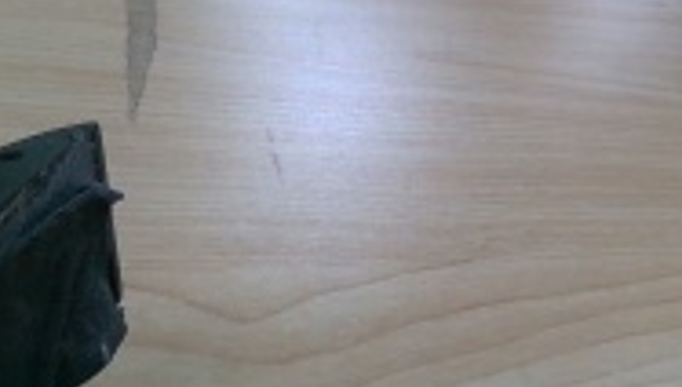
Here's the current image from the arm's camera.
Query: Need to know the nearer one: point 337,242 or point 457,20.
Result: point 337,242
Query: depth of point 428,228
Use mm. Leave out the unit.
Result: 201
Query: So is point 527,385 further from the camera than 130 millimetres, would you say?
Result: Yes.
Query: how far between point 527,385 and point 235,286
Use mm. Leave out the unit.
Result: 66
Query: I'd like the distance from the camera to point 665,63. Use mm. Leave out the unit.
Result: 301
